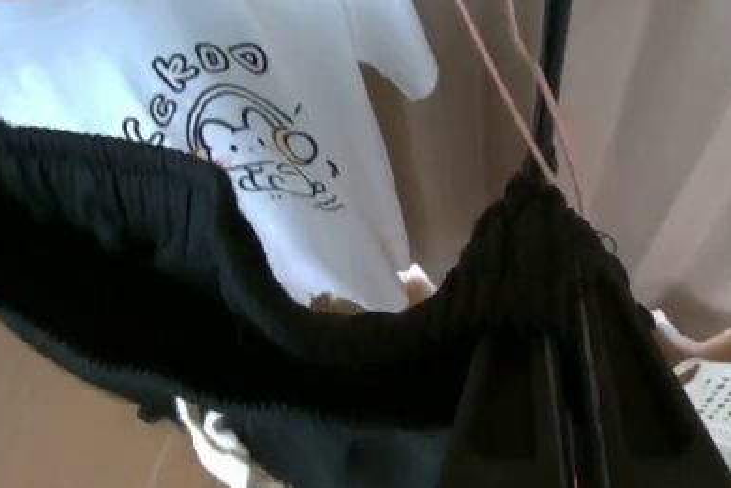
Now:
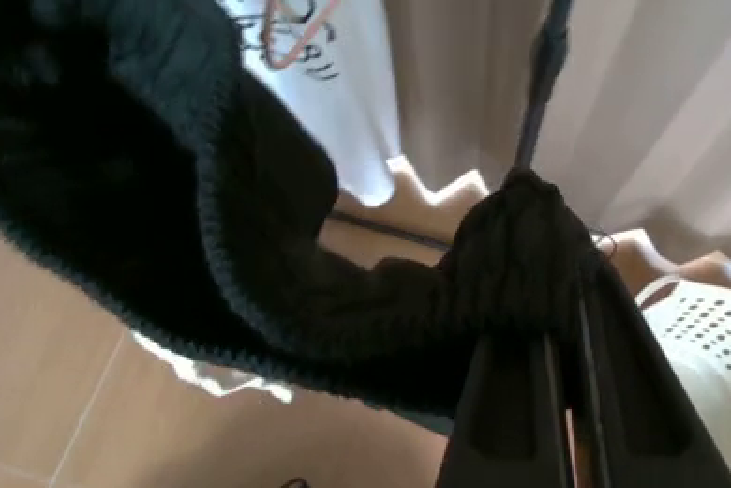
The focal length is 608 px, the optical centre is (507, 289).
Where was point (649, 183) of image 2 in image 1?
[660, 264]
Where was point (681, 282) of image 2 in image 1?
[704, 364]
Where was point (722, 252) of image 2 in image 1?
out of view
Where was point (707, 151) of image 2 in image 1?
[711, 230]
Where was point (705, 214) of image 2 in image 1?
[721, 289]
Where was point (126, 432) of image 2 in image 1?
out of view
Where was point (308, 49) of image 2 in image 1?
[314, 186]
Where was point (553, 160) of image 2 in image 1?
hidden
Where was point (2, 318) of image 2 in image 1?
[40, 463]
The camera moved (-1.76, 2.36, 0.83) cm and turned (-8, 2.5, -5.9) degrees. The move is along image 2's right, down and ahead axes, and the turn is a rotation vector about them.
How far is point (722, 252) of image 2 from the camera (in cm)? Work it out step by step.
Same point in image 1: out of view, so can't triangulate
Depth by eye ≈ 131.9 cm
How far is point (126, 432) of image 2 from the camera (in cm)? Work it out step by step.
Same point in image 1: out of view, so can't triangulate
Depth by eye ≈ 116.5 cm
